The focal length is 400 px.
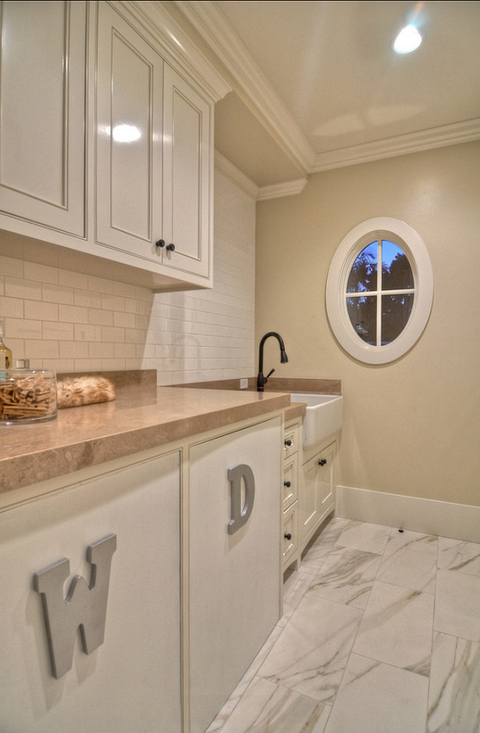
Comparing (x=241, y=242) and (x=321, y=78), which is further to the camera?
(x=241, y=242)

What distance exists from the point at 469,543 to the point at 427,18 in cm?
266

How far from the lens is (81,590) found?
2.32ft

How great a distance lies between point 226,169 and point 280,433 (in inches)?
70.6

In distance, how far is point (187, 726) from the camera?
102 centimetres

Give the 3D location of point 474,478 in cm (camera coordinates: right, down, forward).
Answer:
(137, 66, 233)

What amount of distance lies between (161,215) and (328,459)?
1755 millimetres

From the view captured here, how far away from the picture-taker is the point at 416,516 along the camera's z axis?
2463 millimetres

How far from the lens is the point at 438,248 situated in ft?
7.84

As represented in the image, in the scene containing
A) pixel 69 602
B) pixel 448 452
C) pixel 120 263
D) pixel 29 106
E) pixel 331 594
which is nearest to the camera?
pixel 69 602

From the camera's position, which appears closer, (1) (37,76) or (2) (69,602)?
(2) (69,602)

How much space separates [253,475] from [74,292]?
0.93 m

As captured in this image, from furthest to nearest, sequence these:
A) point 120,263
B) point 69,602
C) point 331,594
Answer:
point 331,594 > point 120,263 > point 69,602

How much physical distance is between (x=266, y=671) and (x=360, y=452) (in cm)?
152

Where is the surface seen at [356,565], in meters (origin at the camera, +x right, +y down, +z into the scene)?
(0.60, 1.03, 2.05)

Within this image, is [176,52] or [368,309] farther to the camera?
[368,309]

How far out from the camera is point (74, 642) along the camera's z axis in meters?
0.70

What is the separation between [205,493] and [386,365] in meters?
1.82

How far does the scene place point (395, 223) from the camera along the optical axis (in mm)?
2490

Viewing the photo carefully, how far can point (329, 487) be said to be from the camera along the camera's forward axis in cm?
252

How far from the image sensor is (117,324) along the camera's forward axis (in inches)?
67.0

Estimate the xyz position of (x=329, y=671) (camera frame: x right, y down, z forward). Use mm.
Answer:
(307, 1045, 1367)

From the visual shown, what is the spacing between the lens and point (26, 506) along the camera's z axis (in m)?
0.63
